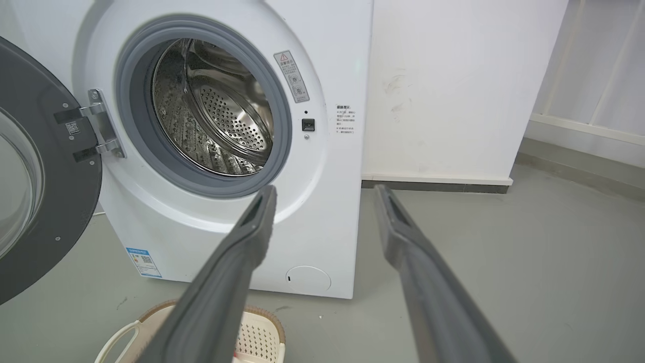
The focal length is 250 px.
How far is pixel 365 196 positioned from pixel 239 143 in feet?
1.828

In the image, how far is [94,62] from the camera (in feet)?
1.414

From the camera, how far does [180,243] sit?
1.981ft

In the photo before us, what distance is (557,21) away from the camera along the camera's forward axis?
2.446 feet

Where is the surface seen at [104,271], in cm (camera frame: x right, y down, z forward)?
(-67.8, 29.0, 76.4)

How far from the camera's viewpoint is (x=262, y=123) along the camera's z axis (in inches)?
32.27

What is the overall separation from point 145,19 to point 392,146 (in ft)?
2.872

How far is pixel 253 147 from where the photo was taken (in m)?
0.884

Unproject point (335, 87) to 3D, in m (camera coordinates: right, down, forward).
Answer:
(0.023, -0.140, 0.378)

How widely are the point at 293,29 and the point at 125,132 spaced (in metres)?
0.399

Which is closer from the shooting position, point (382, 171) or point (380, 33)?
point (380, 33)

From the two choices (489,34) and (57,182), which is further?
(489,34)

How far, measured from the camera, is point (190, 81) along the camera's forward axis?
0.796 meters

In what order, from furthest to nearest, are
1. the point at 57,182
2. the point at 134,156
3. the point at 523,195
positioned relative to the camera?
the point at 523,195, the point at 134,156, the point at 57,182

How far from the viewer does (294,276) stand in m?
0.612

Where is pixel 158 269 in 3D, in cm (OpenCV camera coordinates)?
(-44.2, 24.8, 67.5)

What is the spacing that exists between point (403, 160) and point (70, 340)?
3.876 feet

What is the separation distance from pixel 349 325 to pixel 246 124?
0.677 m

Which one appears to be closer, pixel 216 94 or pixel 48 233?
pixel 48 233

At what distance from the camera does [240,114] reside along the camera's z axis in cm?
83.0

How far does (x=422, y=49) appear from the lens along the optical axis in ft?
2.769

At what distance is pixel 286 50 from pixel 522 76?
35.56 inches

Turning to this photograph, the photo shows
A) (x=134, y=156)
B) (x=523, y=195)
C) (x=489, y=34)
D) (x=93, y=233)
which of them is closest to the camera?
(x=134, y=156)
